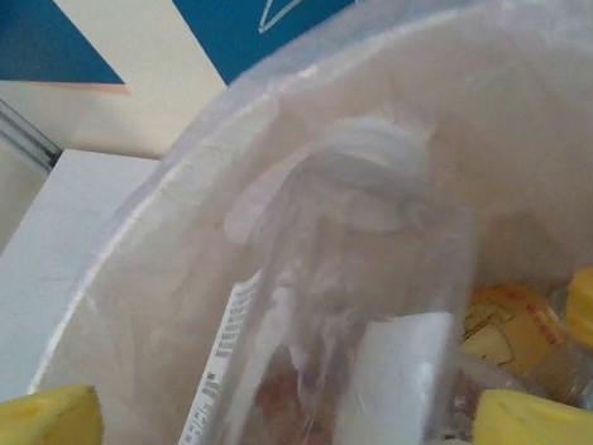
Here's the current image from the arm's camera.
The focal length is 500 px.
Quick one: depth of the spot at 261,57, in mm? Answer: 381
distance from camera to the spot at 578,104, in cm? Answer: 15.8
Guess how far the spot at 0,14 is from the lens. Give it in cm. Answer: 45.3
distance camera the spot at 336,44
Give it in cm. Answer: 15.2
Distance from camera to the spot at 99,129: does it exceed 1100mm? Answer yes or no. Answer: no
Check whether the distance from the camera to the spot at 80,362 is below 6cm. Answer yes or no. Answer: no
